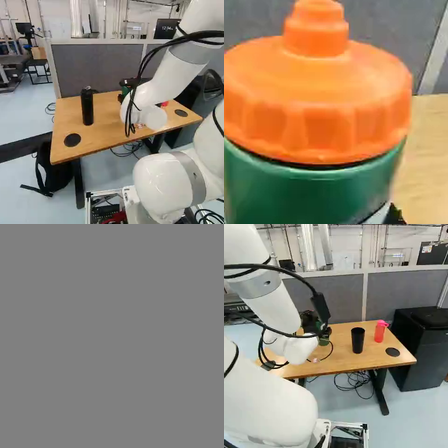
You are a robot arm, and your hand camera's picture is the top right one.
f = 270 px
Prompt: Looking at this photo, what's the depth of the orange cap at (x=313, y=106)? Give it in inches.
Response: 2.6 in

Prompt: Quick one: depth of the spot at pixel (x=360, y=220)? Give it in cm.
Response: 8.6 cm

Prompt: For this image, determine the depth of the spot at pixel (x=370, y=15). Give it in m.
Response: 0.559 m

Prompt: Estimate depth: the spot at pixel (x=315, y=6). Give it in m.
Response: 0.080 m

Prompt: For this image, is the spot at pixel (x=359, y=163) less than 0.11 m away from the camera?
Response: Yep

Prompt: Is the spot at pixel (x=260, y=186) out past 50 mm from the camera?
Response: Yep

